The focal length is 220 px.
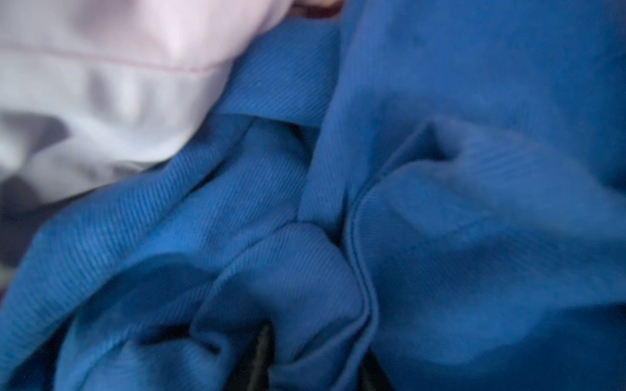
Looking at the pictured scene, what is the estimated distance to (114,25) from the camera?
4.8 centimetres

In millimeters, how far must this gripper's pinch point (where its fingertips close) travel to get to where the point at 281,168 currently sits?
65

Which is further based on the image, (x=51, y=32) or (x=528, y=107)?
(x=528, y=107)

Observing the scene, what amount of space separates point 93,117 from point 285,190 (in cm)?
5.3

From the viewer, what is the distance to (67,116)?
0.176ft

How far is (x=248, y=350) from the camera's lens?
0.07 meters

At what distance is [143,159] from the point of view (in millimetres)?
66

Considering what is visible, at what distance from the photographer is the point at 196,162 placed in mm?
69

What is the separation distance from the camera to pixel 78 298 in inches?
2.55

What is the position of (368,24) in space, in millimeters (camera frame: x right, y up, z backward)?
(17, 47, -62)

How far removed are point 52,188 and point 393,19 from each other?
11.2 centimetres

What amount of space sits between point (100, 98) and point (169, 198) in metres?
0.03

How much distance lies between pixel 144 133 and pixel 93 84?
0.01 m

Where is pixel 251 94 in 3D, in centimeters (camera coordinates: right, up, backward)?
(-1.7, 3.2, -6.8)

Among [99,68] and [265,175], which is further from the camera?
[265,175]

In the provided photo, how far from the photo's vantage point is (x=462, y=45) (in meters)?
0.07

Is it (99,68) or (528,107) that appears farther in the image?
(528,107)

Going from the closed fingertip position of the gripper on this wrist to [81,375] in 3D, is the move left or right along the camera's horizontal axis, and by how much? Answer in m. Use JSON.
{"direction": "left", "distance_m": 0.071}

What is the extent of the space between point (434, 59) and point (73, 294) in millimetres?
127

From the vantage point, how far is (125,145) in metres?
0.06

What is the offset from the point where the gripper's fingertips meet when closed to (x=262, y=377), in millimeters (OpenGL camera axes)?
(-12, 3, 30)

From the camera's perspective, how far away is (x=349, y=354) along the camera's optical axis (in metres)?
0.07

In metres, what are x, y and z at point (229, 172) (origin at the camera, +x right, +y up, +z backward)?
(-0.026, 0.010, -0.073)

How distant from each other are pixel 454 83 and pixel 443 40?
0.042ft
